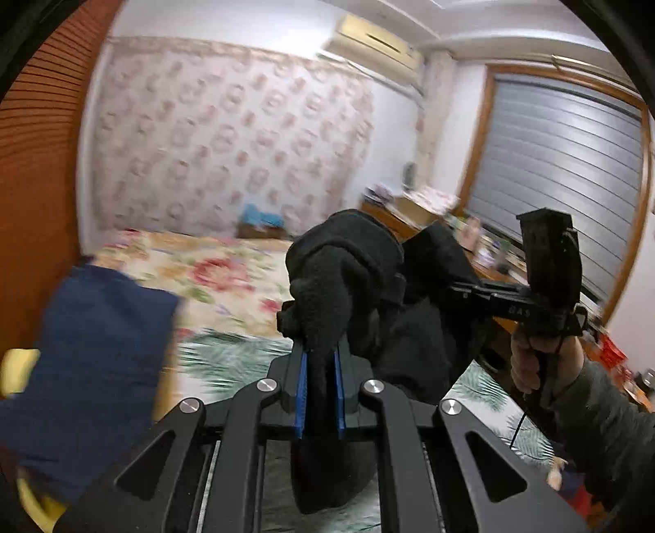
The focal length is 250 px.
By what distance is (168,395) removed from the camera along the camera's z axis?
0.718ft

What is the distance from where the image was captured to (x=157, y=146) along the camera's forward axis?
1.308m

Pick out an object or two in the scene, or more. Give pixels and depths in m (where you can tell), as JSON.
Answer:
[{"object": "black garment", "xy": [360, 296], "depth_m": 0.125}, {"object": "dark blue cloth", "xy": [89, 368]}, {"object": "palm-leaf cover", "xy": [229, 357], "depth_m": 0.319}]

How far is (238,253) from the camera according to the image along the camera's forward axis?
45.62 inches

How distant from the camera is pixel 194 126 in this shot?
135.0 centimetres

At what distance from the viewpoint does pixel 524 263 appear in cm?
122.9

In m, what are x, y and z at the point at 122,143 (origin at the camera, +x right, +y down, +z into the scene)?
(-1.384, -0.915, 1.164)

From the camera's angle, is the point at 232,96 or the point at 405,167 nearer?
the point at 232,96

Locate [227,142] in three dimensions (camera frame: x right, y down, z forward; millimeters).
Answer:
(-660, -934, 1511)

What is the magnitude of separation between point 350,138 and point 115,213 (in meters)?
1.917

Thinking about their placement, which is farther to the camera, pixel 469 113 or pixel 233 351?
pixel 469 113

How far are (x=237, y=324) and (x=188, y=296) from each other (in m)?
0.224

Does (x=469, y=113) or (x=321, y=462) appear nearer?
(x=321, y=462)

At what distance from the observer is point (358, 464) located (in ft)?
0.334

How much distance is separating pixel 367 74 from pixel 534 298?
213.2 centimetres

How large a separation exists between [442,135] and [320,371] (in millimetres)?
2244

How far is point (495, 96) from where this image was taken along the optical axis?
1.255 m

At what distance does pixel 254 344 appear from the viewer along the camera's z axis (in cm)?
35.5
